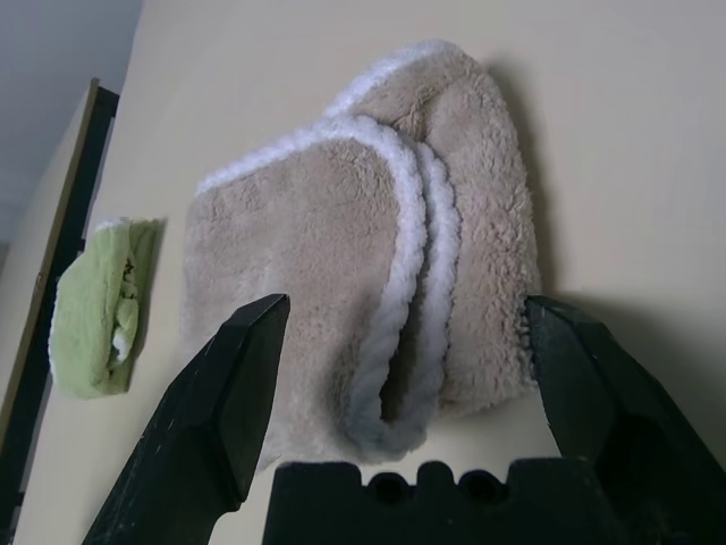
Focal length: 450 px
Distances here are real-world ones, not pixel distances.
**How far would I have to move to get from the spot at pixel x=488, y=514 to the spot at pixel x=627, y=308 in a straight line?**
about 7.2 cm

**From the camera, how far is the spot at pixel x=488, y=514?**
about 5.8 cm

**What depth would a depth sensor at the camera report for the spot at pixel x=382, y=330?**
about 11.9 cm

